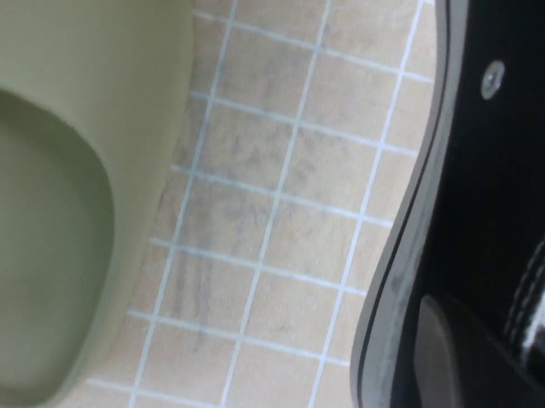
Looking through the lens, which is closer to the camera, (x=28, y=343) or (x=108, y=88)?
(x=108, y=88)

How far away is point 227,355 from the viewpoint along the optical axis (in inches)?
11.29

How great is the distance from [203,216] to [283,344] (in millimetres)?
85

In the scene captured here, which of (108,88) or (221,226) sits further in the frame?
(221,226)

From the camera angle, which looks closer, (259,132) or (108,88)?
(108,88)

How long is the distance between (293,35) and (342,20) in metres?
0.03

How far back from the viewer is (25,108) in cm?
25.2

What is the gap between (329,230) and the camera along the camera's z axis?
29.0cm

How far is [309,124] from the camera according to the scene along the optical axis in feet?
0.94

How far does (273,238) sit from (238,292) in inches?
1.41

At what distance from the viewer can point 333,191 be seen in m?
0.29

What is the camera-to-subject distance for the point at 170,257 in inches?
11.08

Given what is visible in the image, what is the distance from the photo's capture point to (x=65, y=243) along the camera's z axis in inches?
10.48

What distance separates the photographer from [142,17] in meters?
0.23

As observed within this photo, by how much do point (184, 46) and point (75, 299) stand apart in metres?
0.14

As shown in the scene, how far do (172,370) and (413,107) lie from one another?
19.9 cm

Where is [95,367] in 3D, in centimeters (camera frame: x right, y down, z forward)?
(-9.4, 8.7, 26.7)

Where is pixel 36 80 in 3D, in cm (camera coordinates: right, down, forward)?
(-9.0, -4.7, 19.3)

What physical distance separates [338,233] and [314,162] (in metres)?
0.04

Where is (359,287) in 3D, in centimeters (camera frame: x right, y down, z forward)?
(4.9, 4.7, 29.3)

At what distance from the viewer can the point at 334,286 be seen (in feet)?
0.96
